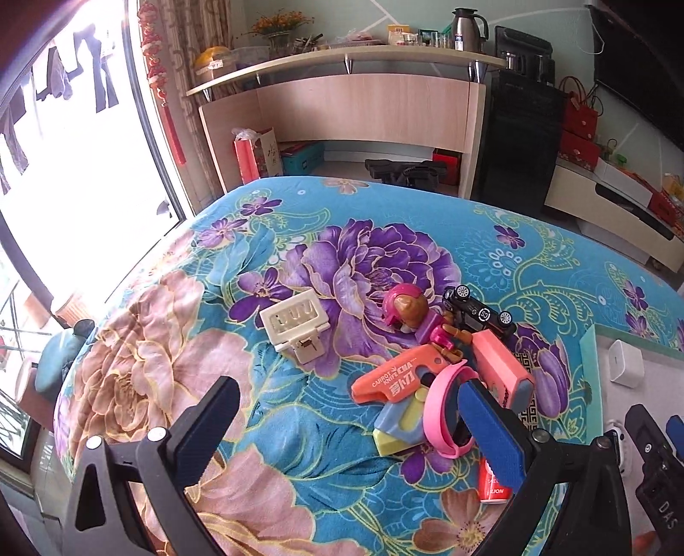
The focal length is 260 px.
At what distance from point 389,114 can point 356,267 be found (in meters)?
1.231

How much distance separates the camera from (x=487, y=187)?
1024mm

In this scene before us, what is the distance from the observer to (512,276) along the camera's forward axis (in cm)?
25.0

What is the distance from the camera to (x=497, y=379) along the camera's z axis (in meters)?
0.147

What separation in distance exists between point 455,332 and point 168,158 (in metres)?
1.523

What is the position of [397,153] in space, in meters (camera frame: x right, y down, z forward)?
(0.299, -0.878, 1.363)

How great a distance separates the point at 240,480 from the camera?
144 millimetres

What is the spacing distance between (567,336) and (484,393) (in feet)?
0.665

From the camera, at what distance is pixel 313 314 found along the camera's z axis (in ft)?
0.695

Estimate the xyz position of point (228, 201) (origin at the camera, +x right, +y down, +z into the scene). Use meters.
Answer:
(-0.210, -0.177, 0.407)

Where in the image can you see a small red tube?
(493,483)

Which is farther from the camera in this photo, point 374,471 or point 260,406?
point 260,406

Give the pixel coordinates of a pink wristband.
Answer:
[444, 410]

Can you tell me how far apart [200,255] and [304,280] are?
15.6 cm

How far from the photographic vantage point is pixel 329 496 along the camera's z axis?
13.9 centimetres

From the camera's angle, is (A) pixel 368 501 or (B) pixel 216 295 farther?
(B) pixel 216 295

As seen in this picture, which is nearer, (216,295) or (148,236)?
(216,295)

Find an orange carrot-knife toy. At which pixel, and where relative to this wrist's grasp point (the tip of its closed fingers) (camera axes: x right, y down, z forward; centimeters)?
(397, 377), offset (3.5, 1.7, 4.4)

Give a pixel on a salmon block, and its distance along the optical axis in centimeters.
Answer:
[505,364], 14.3 centimeters

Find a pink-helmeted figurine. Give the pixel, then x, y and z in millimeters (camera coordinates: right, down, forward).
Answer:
(406, 312), at (46, 8, 197)

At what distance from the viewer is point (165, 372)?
0.199 meters

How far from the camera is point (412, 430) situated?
15.2 centimetres

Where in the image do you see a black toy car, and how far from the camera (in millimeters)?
(478, 312), 197 millimeters
